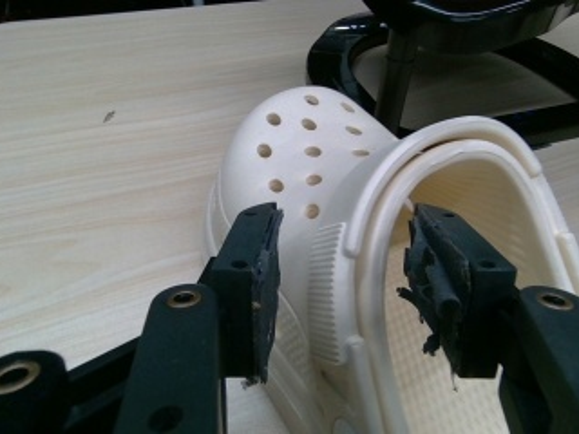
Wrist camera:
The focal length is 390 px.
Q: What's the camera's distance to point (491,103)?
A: roughly 12.8 inches
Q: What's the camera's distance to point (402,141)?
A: roughly 4.1 inches
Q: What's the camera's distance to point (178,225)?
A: roughly 9.1 inches
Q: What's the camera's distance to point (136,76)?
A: roughly 13.8 inches
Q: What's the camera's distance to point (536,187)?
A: roughly 5.4 inches
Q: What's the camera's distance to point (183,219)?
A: roughly 9.2 inches
